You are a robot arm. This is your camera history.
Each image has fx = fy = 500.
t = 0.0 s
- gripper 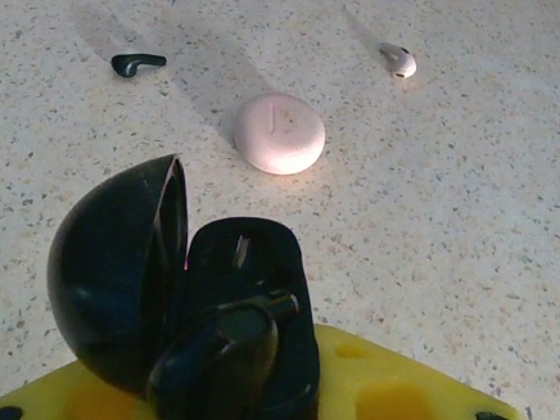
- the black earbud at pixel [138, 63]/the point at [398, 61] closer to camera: The black earbud at pixel [138, 63]
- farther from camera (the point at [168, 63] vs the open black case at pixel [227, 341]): The point at [168, 63]
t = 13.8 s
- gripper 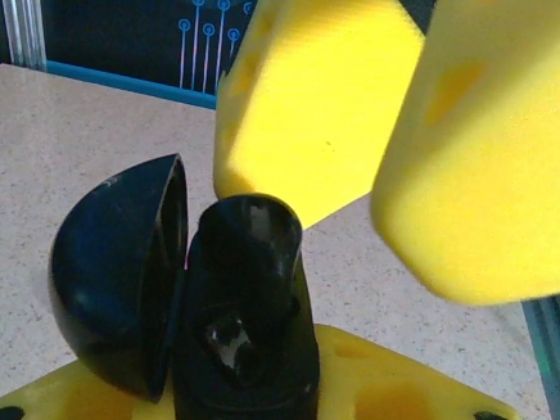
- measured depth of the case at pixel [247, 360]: 0.065 m
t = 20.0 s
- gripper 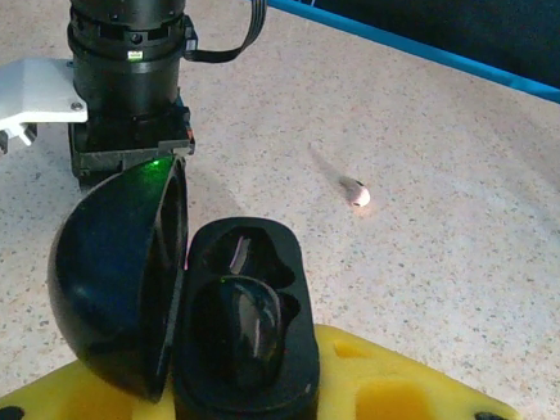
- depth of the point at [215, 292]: 0.068 m
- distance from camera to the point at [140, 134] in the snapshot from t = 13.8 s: 0.600 m
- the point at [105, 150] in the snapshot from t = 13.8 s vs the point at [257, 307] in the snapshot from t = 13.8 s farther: The point at [105, 150] in the snapshot from t = 13.8 s
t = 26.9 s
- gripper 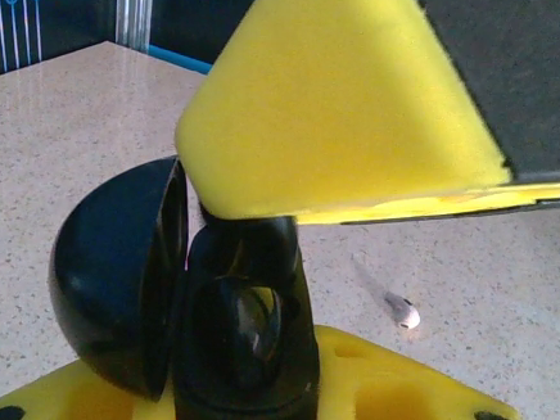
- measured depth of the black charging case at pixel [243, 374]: 0.062 m
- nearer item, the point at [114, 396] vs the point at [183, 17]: The point at [114, 396]
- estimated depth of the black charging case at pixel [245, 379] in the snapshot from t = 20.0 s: 0.062 m
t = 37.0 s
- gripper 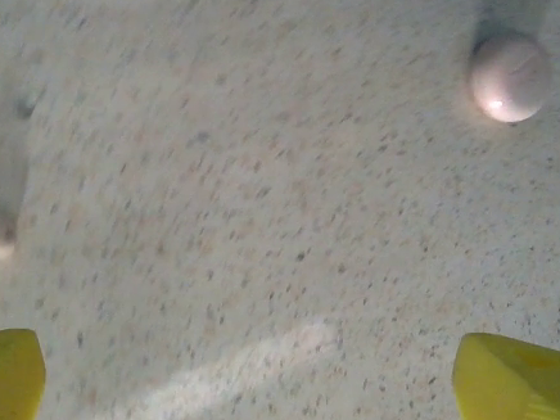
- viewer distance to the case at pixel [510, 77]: 0.270 m
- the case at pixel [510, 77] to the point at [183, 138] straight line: 0.179 m
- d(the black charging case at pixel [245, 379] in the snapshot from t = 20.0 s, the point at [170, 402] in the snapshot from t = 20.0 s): 0.011 m
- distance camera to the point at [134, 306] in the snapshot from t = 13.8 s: 0.060 m
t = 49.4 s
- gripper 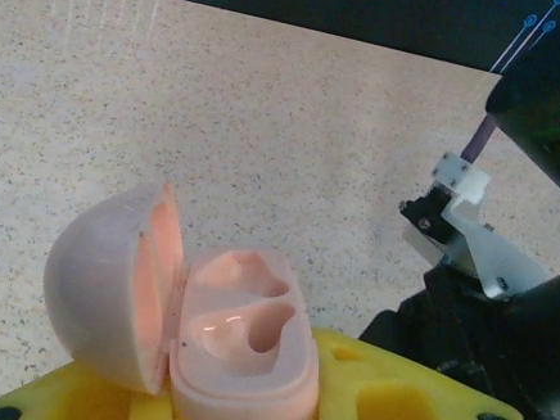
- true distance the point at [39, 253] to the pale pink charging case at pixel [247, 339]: 0.262 m
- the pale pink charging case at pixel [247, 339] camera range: 0.075 m
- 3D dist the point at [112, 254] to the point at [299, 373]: 0.027 m
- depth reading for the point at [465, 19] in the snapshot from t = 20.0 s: 0.624 m
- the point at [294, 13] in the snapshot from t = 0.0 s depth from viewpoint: 0.346 m
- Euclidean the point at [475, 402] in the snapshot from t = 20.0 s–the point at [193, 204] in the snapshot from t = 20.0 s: 0.311 m
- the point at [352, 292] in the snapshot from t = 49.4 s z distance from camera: 0.375 m
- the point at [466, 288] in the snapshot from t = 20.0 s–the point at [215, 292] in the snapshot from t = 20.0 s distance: 0.334 m
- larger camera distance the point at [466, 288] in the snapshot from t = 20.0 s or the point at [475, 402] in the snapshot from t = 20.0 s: The point at [466, 288] in the snapshot from t = 20.0 s
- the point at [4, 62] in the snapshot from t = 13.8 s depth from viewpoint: 0.718 m
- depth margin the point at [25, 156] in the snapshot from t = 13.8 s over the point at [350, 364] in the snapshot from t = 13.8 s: 0.454 m
